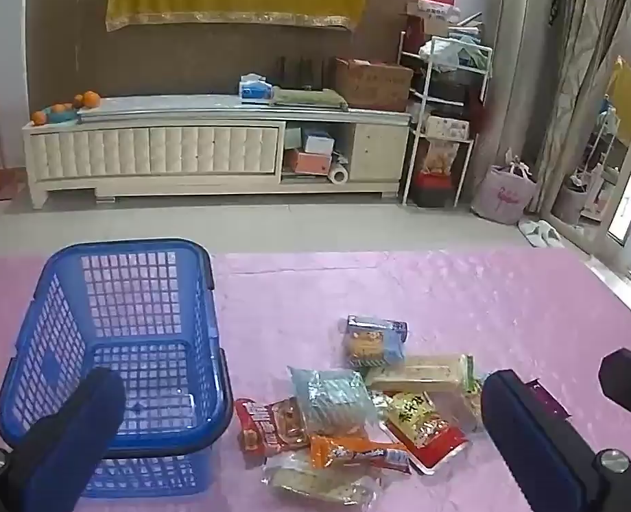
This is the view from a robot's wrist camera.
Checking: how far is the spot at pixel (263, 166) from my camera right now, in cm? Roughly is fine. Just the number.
174
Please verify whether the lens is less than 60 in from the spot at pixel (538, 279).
Yes.
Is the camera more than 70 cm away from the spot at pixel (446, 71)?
Yes.
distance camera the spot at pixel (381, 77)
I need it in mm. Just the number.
1707
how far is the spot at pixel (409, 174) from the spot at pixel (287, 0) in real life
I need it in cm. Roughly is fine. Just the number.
98
